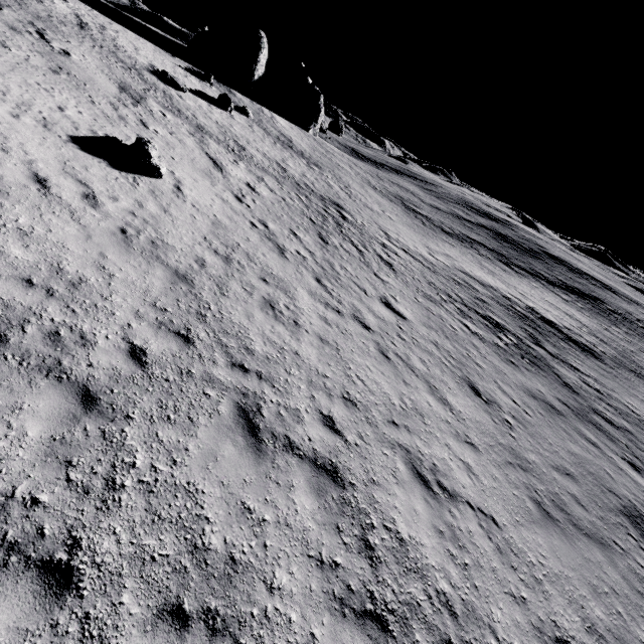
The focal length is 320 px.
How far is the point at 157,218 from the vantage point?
9.71m

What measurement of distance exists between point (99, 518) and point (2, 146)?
31.7 ft

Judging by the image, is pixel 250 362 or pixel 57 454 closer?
pixel 57 454

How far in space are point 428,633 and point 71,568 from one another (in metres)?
5.01

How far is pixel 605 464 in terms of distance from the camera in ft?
39.2

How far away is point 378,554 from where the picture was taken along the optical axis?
5457 millimetres

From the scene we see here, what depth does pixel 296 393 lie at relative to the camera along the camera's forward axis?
735 cm

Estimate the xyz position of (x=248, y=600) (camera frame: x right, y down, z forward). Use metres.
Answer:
(-0.95, 3.58, 4.14)

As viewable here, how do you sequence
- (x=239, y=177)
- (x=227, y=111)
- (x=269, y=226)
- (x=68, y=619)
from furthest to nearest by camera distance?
1. (x=227, y=111)
2. (x=239, y=177)
3. (x=269, y=226)
4. (x=68, y=619)

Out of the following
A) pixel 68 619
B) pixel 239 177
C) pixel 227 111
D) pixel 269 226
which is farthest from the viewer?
pixel 227 111

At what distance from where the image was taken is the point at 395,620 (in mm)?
4828

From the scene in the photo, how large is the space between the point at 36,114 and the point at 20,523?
12.5 m

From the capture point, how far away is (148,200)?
10.2 meters

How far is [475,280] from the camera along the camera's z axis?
2708cm

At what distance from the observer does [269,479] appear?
18.0 feet

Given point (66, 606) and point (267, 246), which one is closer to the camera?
point (66, 606)

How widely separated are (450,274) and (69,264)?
940 inches

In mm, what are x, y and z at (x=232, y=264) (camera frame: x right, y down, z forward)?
(-2811, -1826, 10164)

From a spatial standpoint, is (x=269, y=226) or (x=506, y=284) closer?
(x=269, y=226)

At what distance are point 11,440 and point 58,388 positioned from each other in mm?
879

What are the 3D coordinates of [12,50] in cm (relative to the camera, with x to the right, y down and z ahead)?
(-1206, -1057, 1255)

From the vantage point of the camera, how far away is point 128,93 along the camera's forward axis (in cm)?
1697

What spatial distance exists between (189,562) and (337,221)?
65.1 ft
